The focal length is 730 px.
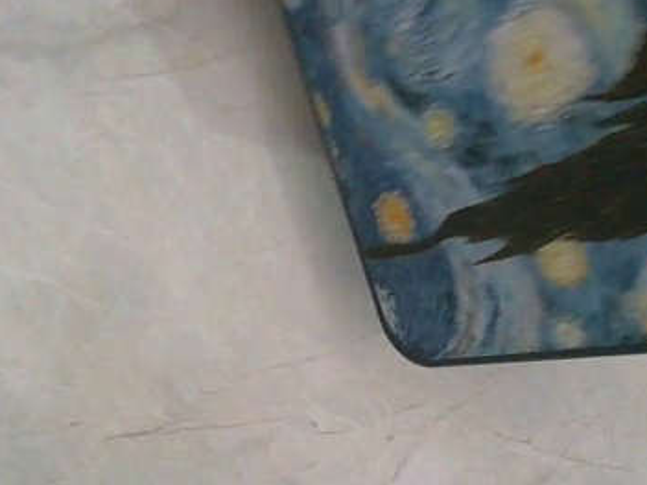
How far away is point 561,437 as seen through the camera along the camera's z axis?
23.8 cm

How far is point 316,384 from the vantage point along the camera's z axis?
0.214 m

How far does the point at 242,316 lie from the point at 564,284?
3.81 inches

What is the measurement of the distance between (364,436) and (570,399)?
7.6 centimetres

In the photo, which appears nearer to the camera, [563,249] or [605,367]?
[563,249]

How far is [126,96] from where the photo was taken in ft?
0.674

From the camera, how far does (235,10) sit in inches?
8.52

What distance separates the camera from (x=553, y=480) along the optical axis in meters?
0.236

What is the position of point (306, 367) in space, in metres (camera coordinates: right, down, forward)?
(-0.005, 0.037, 0.214)

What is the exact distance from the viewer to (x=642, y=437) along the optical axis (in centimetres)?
24.8

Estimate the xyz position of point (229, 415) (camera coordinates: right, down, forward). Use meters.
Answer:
(-0.027, 0.050, 0.206)

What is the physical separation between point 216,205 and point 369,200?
50 millimetres

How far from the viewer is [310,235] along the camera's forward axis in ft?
0.715

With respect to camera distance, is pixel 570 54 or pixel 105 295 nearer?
pixel 570 54

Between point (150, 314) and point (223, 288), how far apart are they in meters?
0.022

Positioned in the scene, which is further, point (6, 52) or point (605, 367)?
point (605, 367)

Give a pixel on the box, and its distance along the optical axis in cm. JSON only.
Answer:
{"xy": [620, 80], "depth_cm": 12.9}

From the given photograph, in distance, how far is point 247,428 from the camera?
0.681 feet
